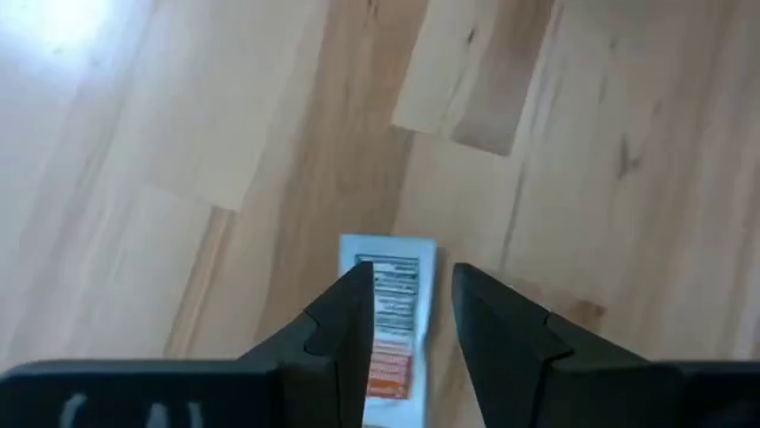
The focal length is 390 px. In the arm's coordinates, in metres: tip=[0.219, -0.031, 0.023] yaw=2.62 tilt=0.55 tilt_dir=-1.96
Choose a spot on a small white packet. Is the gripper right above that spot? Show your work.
Small white packet: at (401, 256)
Going straight down, the gripper lands at: (417, 286)
Gap right in the image ~ -0.006 m
Gap up in the image ~ 0.010 m
Image right, in the arm's axes = (cos(yaw), sin(yaw)) = (cos(2.62), sin(2.62)) = (-0.867, 0.498)
Image up, in the arm's axes = (-sin(yaw), cos(yaw)) = (-0.498, -0.867)
Move = gap right * image right + gap up * image up = -0.006 * (-0.867, 0.498) + 0.010 * (-0.498, -0.867) = (0.000, -0.012) m
New position = tip + move = (0.219, -0.031) + (0.000, -0.012) = (0.219, -0.043) m
Length of the move = sqrt(0.000**2 + (-0.012)**2) = 0.012 m
Lined up (within 0.02 m)? 0.012 < 0.02, so yes
